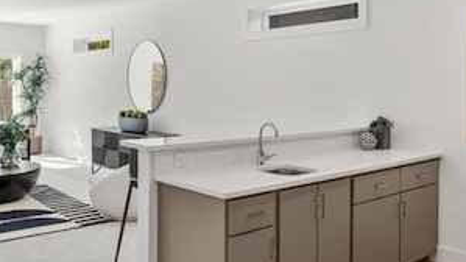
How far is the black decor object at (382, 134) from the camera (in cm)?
416.0
